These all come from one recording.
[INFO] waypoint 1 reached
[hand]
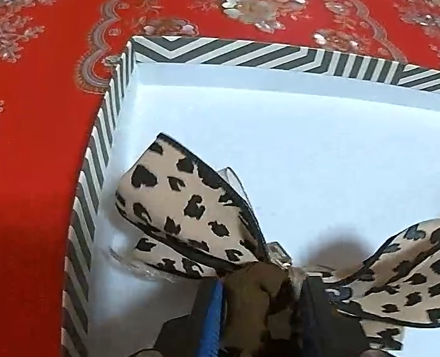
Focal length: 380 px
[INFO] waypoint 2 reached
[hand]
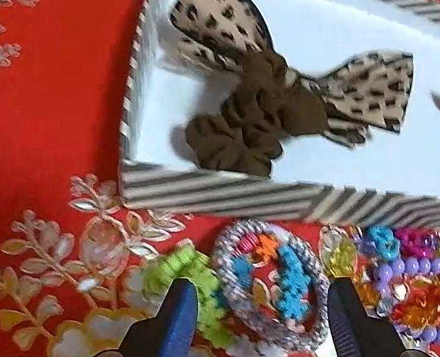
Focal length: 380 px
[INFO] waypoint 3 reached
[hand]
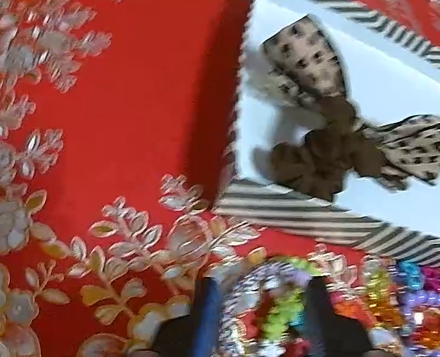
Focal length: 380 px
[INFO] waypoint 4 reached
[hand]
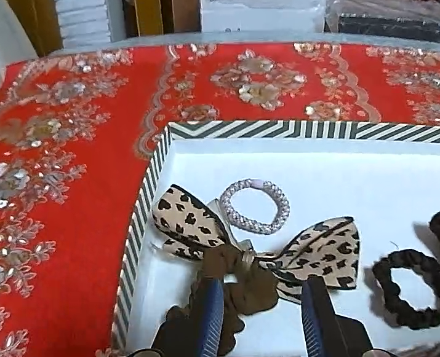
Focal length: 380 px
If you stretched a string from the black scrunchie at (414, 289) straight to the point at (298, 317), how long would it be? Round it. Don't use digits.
Four inches
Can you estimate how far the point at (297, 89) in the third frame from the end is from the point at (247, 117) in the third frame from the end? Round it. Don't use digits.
Two inches
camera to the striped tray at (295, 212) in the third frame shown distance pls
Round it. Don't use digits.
Seven inches
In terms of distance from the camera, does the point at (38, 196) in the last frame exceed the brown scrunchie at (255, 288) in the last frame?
Yes
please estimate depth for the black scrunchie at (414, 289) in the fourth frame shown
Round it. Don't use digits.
Nine inches
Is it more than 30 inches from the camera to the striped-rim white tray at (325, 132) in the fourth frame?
No
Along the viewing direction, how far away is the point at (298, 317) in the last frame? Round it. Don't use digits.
Nine inches
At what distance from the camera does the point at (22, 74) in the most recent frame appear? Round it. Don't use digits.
Twenty-three inches
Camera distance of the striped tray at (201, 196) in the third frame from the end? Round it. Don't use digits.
Six inches
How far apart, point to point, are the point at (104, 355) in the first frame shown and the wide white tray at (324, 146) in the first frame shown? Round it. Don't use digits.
Six inches
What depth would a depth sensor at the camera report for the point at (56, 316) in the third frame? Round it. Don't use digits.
Six inches
